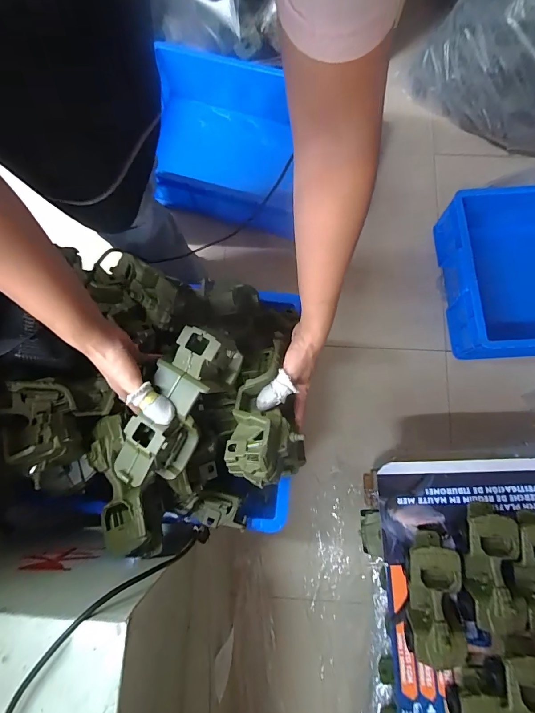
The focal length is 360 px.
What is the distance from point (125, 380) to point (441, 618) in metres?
0.598

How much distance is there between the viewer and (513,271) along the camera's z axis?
120.0 cm

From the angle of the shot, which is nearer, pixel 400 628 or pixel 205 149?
pixel 400 628

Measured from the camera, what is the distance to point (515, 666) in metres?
0.512

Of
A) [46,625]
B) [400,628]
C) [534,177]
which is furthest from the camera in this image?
[534,177]

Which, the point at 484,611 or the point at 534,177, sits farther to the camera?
the point at 534,177

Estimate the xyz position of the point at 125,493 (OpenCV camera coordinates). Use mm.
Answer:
(-183, 177, 460)

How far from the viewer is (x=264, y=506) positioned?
0.637m

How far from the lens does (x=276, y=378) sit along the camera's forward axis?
16.67 inches

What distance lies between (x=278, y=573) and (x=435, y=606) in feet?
1.227

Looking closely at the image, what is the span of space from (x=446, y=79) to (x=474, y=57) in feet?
0.274

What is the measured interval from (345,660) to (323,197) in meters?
0.925

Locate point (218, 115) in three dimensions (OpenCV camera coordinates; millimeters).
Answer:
(-152, -745, 1102)

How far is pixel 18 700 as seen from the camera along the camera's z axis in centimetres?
30.2

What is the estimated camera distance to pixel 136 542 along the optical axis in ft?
1.395

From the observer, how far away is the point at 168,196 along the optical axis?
974mm

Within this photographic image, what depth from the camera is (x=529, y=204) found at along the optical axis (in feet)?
3.766

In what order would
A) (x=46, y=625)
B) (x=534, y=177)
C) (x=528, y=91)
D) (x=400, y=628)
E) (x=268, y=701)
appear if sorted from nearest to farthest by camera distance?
(x=46, y=625) → (x=400, y=628) → (x=268, y=701) → (x=528, y=91) → (x=534, y=177)

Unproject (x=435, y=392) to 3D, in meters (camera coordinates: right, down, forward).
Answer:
(0.433, 0.093, 0.914)

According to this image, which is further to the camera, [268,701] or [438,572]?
[268,701]

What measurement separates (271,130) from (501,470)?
1069 mm

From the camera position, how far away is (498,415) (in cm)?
89.9

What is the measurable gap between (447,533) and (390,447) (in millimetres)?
257
